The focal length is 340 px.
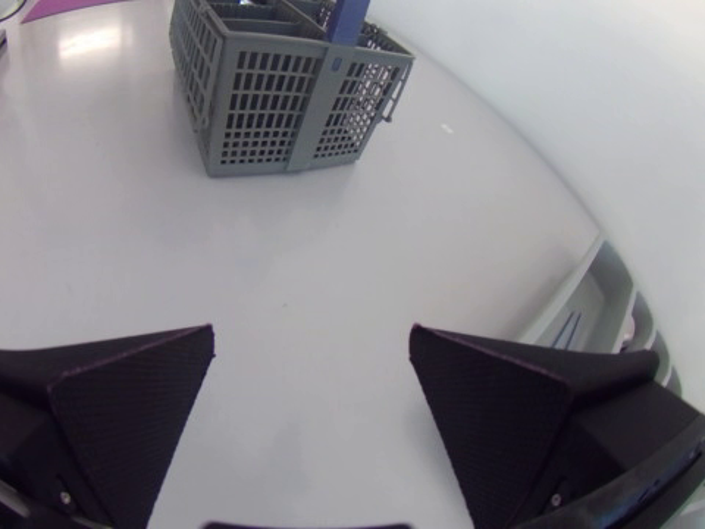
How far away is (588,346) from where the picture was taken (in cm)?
28.3

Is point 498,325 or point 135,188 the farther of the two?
point 498,325

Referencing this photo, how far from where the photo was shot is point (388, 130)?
0.371 metres

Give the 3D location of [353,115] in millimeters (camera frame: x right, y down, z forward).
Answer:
(3, -117, 244)

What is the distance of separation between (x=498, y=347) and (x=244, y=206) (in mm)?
204

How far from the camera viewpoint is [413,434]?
0.184 meters

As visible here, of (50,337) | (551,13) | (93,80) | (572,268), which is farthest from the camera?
(551,13)

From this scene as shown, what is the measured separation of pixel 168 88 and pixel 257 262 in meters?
0.234

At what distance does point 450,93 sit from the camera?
0.558 meters

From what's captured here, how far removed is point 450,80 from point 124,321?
717 mm

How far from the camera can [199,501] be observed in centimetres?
12.0

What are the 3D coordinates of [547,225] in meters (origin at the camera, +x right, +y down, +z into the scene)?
(0.272, -0.050, 0.406)

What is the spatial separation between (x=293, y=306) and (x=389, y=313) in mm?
67

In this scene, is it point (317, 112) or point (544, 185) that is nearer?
point (317, 112)

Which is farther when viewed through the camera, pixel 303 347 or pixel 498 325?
pixel 498 325

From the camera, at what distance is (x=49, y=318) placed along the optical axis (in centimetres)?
13.0

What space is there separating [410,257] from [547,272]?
0.194m

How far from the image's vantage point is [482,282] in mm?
281

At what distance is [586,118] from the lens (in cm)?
47.6

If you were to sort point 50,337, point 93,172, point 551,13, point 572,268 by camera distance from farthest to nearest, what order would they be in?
point 551,13, point 572,268, point 93,172, point 50,337

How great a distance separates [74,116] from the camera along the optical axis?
209mm

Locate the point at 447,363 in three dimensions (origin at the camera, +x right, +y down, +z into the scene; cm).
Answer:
(2.5, 2.6, 8.1)

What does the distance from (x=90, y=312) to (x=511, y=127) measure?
28.91 inches
